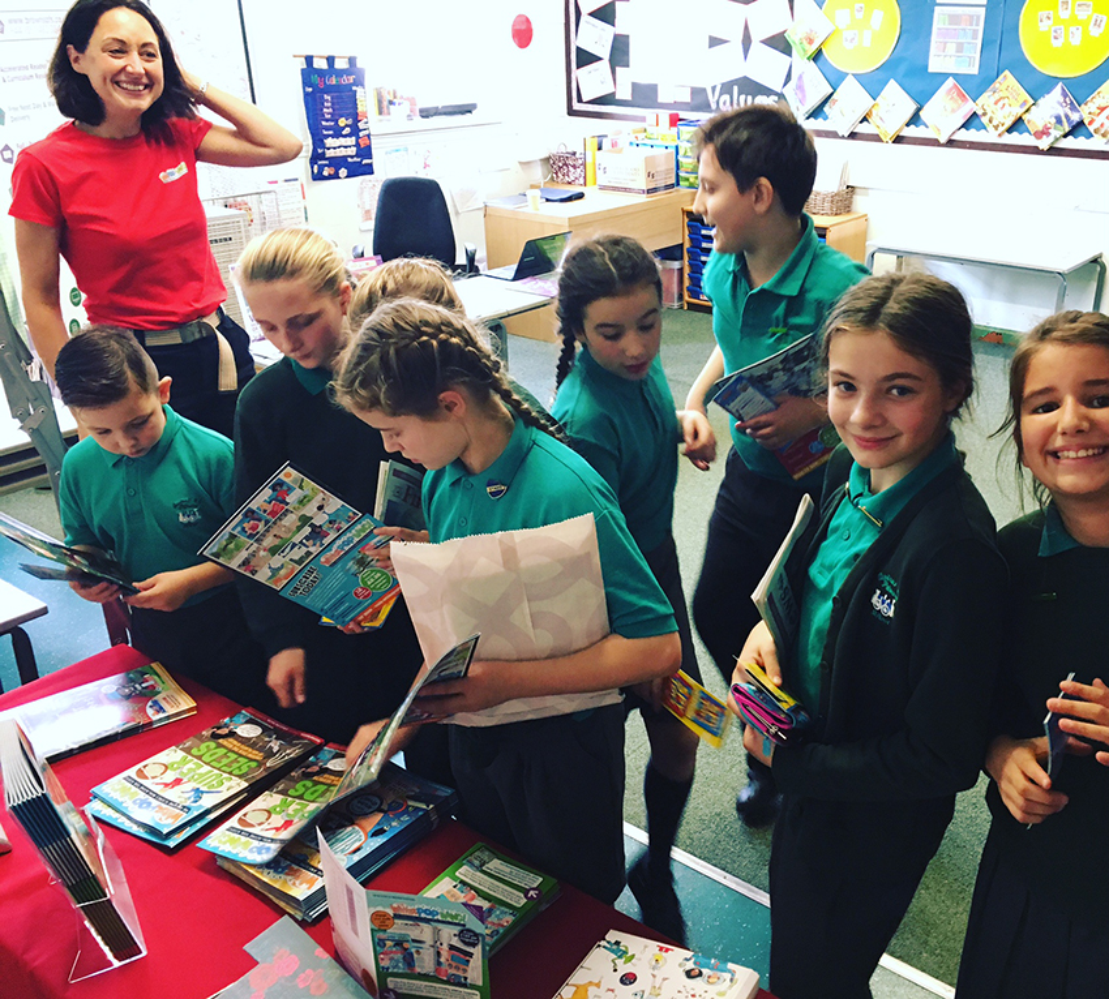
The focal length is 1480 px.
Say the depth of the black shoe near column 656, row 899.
~8.3 ft.
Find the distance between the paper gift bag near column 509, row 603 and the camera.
~6.0 ft.
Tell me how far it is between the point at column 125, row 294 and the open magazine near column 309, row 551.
~3.5 ft.
